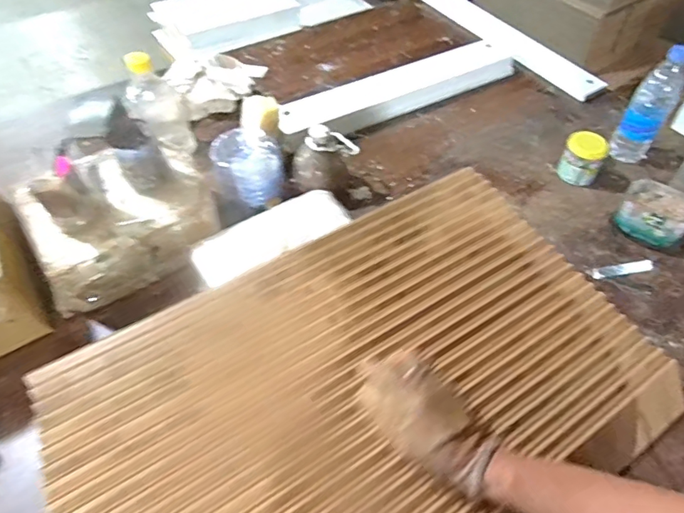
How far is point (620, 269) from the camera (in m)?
0.749
